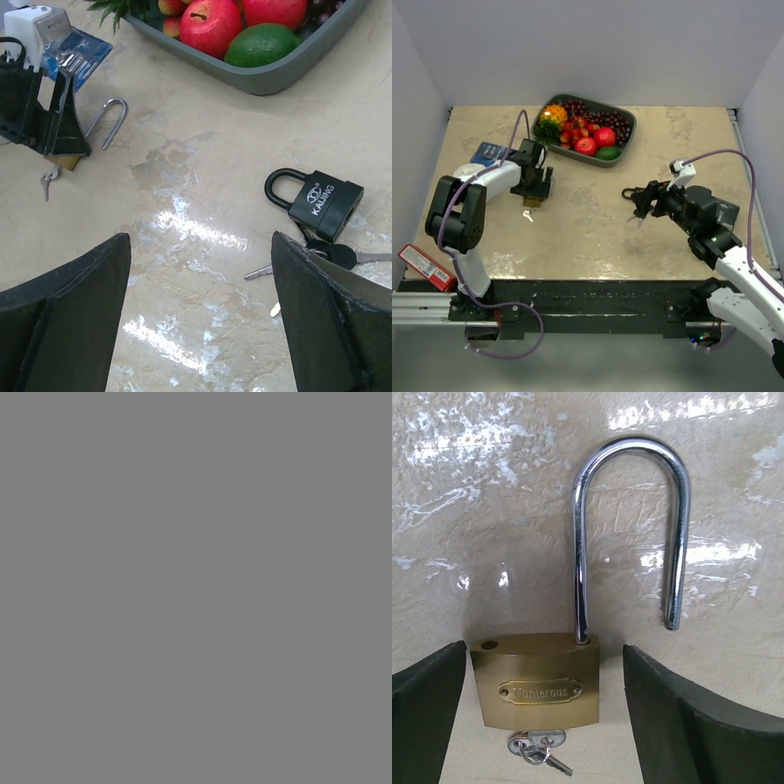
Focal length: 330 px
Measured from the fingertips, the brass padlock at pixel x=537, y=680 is 1.4 cm away.
